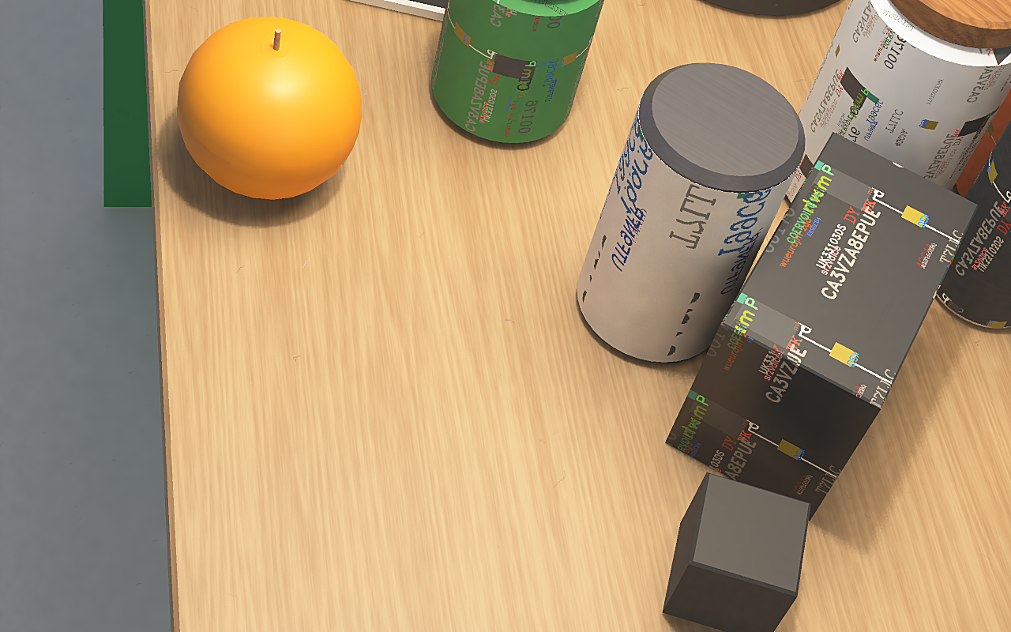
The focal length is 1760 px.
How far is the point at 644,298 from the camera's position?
28.22 inches

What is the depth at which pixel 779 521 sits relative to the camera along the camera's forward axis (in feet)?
2.188

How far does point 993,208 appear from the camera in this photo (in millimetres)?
749

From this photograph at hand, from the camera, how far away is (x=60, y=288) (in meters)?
1.783

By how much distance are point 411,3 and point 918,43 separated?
25.3cm

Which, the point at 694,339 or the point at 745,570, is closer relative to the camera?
the point at 745,570

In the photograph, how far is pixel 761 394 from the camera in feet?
2.228

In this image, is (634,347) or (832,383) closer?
(832,383)

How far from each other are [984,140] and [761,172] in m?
0.199

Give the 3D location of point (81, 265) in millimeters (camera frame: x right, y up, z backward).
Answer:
(-434, 52, -1805)

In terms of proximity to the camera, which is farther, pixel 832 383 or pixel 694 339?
pixel 694 339

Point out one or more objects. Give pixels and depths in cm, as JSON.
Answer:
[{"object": "can", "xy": [688, 209], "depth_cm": 67.0}, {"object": "box", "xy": [822, 324], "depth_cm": 67.0}]

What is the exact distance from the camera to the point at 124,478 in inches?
65.72

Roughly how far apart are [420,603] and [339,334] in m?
0.126

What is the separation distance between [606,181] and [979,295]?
0.571ft

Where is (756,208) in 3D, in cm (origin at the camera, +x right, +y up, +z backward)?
(9.6, 4.1, -67.1)

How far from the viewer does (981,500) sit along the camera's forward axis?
741 millimetres

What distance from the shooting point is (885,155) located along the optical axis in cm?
76.0
